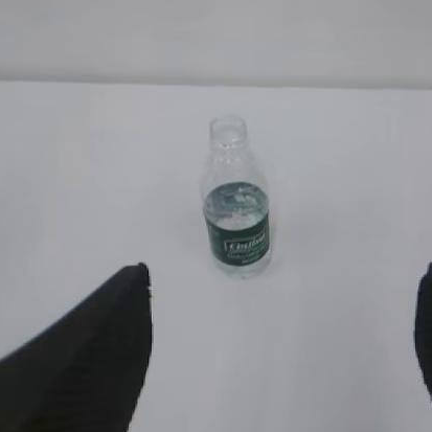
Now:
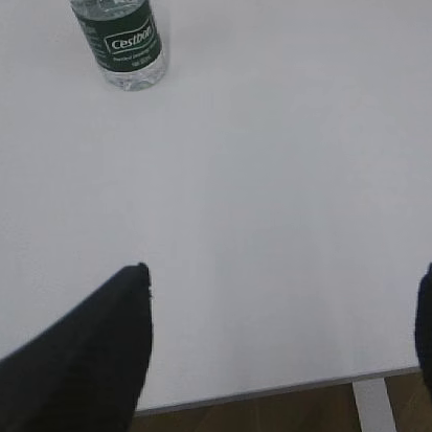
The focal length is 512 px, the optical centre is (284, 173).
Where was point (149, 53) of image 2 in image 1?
[258, 253]
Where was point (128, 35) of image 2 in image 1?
[245, 240]
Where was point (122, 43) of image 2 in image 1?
[239, 246]
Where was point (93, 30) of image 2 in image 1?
[217, 233]
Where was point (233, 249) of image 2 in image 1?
out of view
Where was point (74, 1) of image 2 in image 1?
[208, 209]
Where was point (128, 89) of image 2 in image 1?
[232, 277]
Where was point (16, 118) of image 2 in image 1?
hidden
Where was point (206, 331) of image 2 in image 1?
out of view
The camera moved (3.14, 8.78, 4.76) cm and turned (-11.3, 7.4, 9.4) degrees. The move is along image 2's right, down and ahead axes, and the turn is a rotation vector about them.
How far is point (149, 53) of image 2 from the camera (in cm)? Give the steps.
Same point in image 1: (258, 253)
Lens distortion: small
Without the rotation = (258, 253) rotated by (11.3, -7.4, -9.4) degrees = (197, 161)
Disparity in y = 161 - 53 = 108 px
Pixels from centre = 161 - 173 = -12 px
Depth = (focal length · move down - pixels from centre · move ahead) / disparity = (512 · 8.78 - (-12) · 4.76) / 108 = (4495.36 - (-57.12)) / 108 = 4552.48 / 108 = 42.2 cm
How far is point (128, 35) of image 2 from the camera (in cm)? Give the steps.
Same point in image 1: (245, 240)
Lens distortion: small
Without the rotation = (245, 240) rotated by (11.3, -7.4, -9.4) degrees = (181, 150)
Disparity in y = 150 - 35 = 115 px
Pixels from centre = 150 - 173 = -23 px
Depth = (focal length · move down - pixels from centre · move ahead) / disparity = (512 · 8.78 - (-23) · 4.76) / 115 = (4495.36 - (-109.48)) / 115 = 4604.84 / 115 = 40.0 cm
